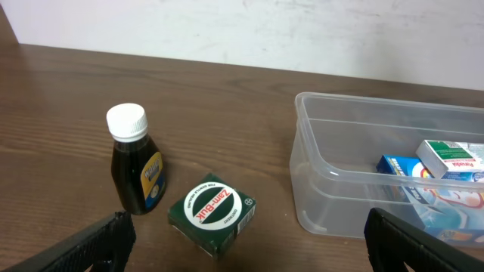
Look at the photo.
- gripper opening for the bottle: 4 cm
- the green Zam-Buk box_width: 6 cm
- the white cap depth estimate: 20 cm
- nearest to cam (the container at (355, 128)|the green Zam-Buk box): the green Zam-Buk box
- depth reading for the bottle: 22 cm
